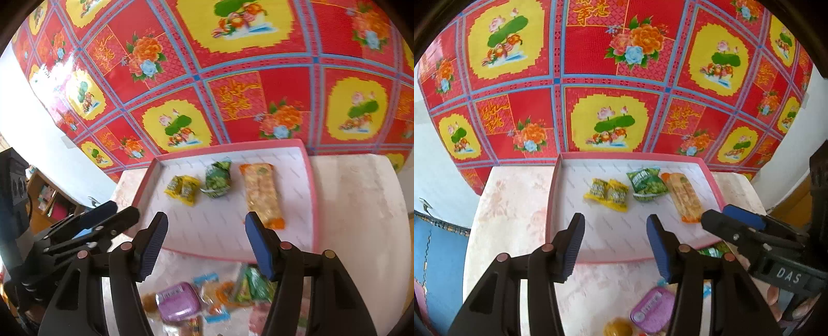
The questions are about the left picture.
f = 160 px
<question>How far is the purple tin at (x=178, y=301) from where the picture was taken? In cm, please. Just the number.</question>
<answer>14.5</answer>
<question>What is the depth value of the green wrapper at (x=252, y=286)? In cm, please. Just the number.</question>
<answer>12.5</answer>
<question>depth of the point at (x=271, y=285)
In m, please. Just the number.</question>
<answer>0.111</answer>
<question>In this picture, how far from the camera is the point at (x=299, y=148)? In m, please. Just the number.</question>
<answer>0.212</answer>
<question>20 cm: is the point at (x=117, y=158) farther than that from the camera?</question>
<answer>Yes</answer>
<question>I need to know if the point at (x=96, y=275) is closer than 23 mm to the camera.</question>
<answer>No</answer>
